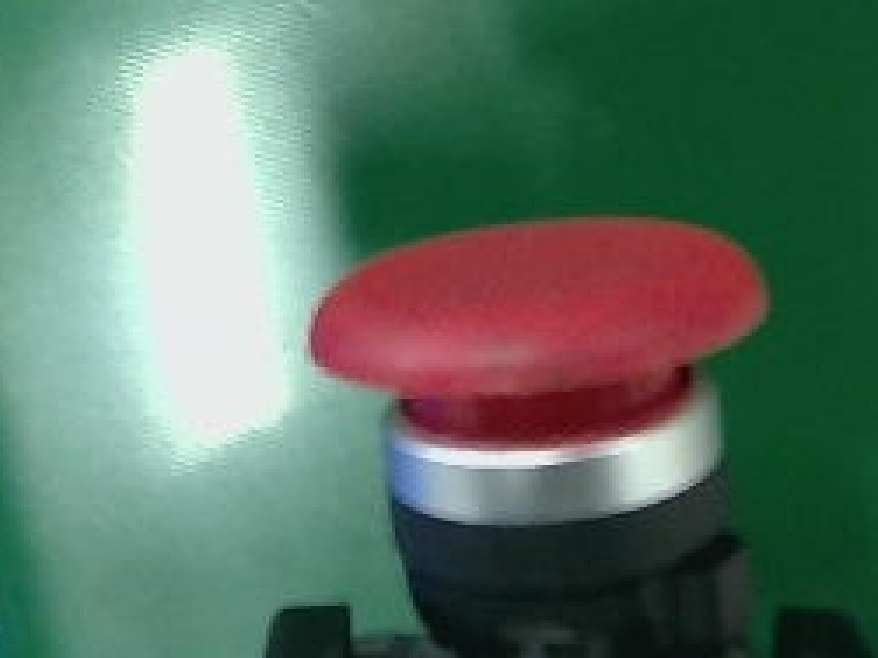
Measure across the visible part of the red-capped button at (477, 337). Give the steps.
True size ~ 4.2 cm
Endpoints: (312, 350), (759, 316)
Apparent size = sqrt((759 - 312)**2 + (350 - 316)**2) = 448 px
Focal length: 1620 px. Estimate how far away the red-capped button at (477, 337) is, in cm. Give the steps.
Depth = focal length * true size / apparent size = 1620 * 4.2 / 448 = 15.2 cm
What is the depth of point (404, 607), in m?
0.228
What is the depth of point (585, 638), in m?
0.136
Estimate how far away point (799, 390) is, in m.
0.224
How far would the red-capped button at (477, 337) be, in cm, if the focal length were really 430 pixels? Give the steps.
Depth = focal length * true size / apparent size = 430 * 4.2 / 448 = 4.0 cm
